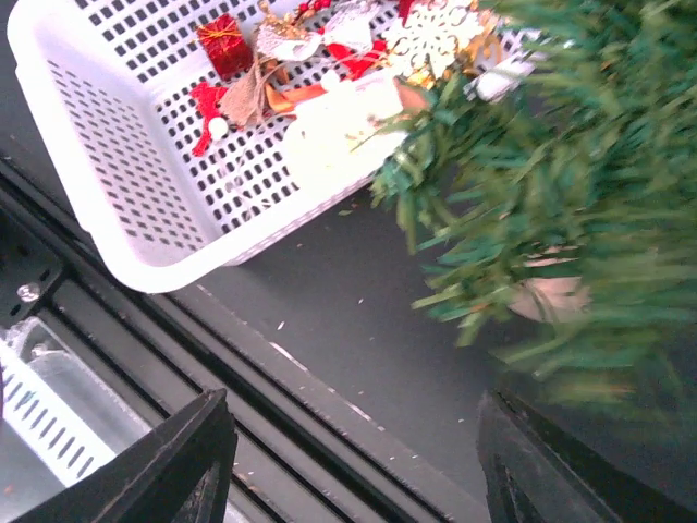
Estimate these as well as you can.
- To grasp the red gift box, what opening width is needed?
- ~3.1 cm
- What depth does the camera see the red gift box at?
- ~35.2 cm
